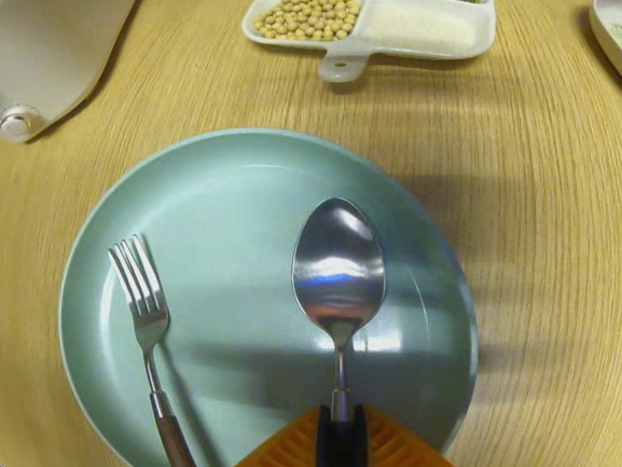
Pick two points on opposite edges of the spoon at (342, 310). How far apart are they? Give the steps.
Physical span ≈ 3.2 cm
Endpoints: (303, 310), (377, 310)
Span in the image = 377 - 303 = 74 px
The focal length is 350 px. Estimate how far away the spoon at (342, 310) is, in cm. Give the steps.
Depth = focal length · physical span / span in the image = 350 · 3.2 / 74 = 15.1 cm
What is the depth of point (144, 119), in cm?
19.8
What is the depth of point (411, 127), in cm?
17.3
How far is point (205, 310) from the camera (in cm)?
16.8
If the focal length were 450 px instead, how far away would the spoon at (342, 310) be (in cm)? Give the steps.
Depth = focal length · physical span / span in the image = 450 · 3.2 / 74 = 19.5 cm
